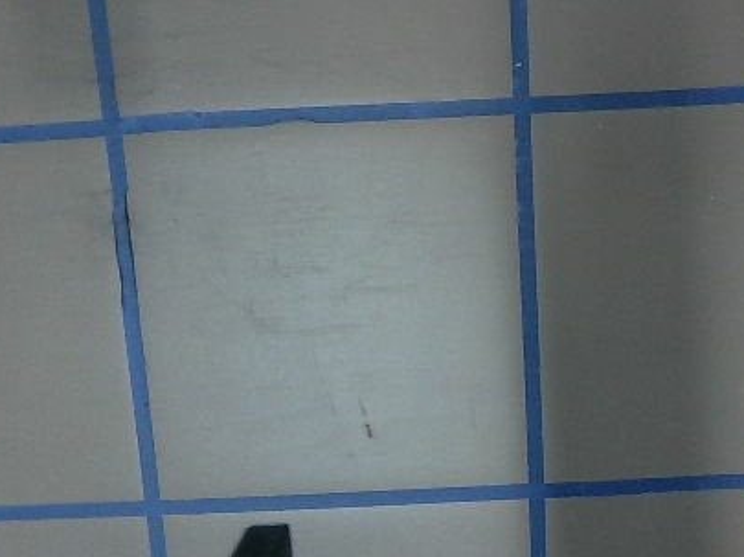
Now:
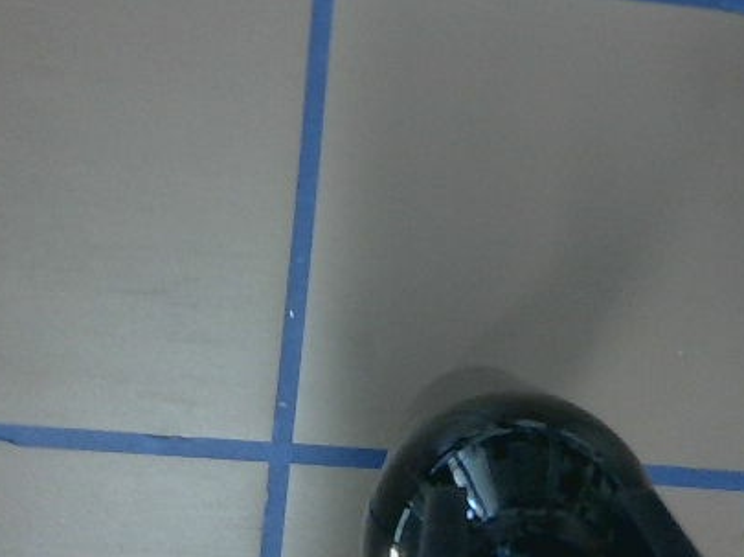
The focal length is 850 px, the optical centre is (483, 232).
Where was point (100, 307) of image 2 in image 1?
[364, 4]
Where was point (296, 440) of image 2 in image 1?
[532, 93]
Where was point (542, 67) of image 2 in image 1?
out of view
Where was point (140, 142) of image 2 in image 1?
out of view
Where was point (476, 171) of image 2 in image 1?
out of view
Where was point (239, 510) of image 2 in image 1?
[495, 155]
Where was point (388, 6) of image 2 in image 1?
out of view
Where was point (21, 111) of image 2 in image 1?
out of view
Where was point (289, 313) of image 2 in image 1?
out of view
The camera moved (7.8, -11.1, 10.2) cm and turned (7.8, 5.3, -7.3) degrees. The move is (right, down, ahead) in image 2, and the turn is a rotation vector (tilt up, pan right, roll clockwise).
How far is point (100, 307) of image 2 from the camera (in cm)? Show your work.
Same point in image 1: (364, 4)
Lens distortion: small
With the camera's turn undone = (364, 4) rotated by (-7.8, -5.3, 7.3) degrees = (310, 104)
Shift in x = 310 - 100 = 210 px
Pixels from centre = 310 - 483 = -173 px
Depth = (focal length * move right - pixels from centre * move ahead) / shift = (850 * 7.8 - (-173) * 10.2) / 210 = (6630 - (-1764.6)) / 210 = 8394.6 / 210 = 40.0 cm
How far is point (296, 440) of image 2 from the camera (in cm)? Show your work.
Same point in image 1: (532, 93)
Lens distortion: small
With the camera's turn undone = (532, 93) rotated by (-7.8, -5.3, 7.3) degrees = (463, 212)
Shift in y = 212 - 440 = -228 px
Pixels from centre = 212 - 232 = -20 px
Depth = (focal length * move down - pixels from centre * move ahead) / shift = (850 * (-11.1) - (-20) * 10.2) / (-228) = (-9435 - (-204)) / (-228) = -9231 / (-228) = 40.5 cm
